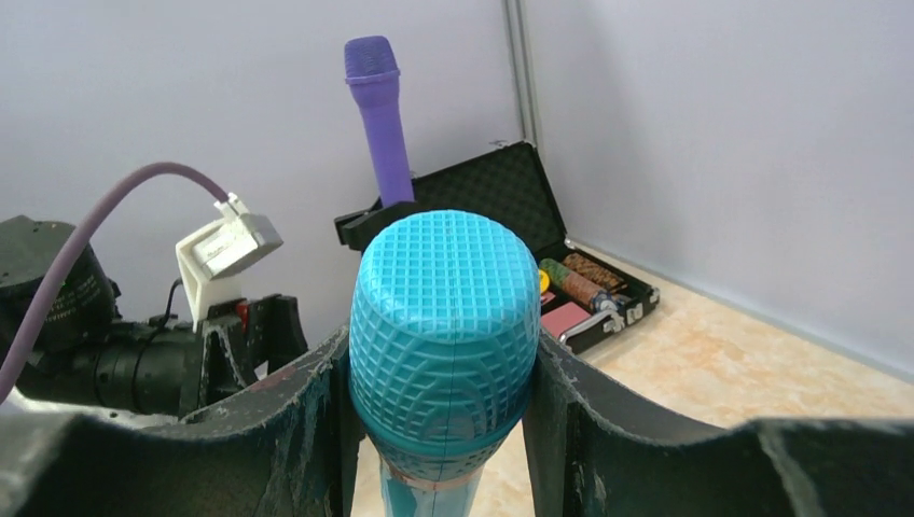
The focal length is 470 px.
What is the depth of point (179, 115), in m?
0.640
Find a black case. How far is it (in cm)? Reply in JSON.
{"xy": [496, 187], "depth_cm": 82.7}
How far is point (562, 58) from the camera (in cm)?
81.7
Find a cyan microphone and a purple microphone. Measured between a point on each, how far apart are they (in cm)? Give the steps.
Cyan microphone: at (445, 298), depth ≈ 8.2 cm
Purple microphone: at (372, 72), depth ≈ 39.7 cm
Difference in the image plane ≈ 18.2 cm
Depth difference = 39.7 - 8.2 = 31.5 cm
Total distance = √(difference in the image plane² + depth difference²) = √(18.2² + 31.5²) = 36.4 cm
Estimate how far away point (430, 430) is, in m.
0.092
